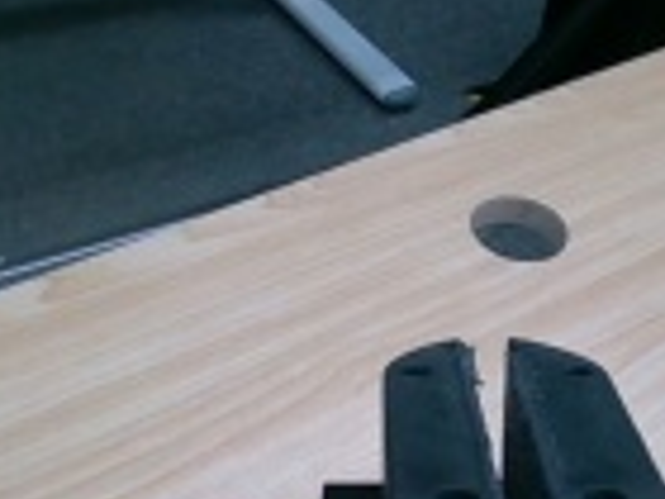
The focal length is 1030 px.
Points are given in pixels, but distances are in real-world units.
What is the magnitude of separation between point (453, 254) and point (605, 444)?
41.8cm

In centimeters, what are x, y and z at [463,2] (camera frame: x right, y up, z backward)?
(26.1, 48.2, -209.5)

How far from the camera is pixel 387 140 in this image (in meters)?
1.717

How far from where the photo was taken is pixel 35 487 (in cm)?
38.8

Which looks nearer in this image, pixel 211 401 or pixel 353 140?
pixel 211 401

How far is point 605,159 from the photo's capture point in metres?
0.570

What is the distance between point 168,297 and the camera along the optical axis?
1.533 ft

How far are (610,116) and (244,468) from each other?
0.323 metres

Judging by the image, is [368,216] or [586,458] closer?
[586,458]

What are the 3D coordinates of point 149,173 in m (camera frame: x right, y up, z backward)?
(-0.273, 0.111, -1.595)

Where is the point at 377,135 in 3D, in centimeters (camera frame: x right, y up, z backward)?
(7.6, 18.3, -172.5)

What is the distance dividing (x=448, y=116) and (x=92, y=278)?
138.0 centimetres

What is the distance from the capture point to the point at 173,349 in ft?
1.459

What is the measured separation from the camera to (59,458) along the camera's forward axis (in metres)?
0.397

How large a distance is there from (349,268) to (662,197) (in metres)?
0.182

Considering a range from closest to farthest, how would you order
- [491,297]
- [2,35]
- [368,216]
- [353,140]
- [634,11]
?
[491,297] < [368,216] < [634,11] < [353,140] < [2,35]

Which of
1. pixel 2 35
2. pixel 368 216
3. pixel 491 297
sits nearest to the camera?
pixel 491 297

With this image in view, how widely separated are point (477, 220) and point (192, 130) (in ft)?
3.963

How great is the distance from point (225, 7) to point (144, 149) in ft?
1.474

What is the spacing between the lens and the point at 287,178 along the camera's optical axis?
5.316 ft

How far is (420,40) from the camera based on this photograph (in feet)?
6.464

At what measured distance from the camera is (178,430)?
0.412m

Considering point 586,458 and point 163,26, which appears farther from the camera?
point 163,26
